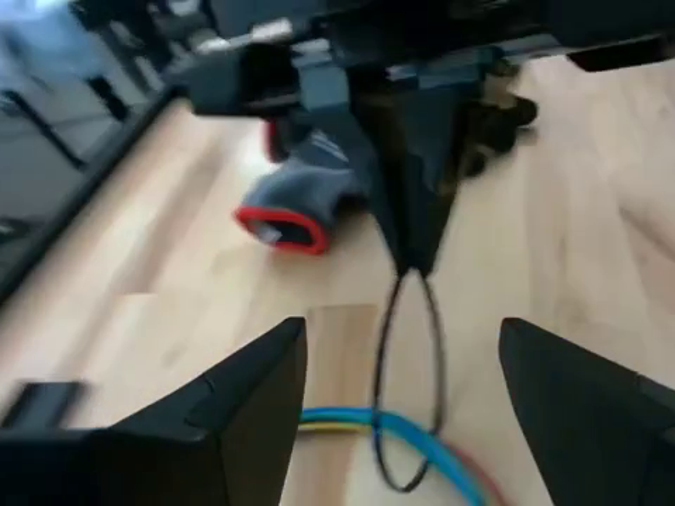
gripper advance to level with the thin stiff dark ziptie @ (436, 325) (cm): 13.7
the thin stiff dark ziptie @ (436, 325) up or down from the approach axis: down
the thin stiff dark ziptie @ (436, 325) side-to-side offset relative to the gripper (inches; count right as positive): 1.2
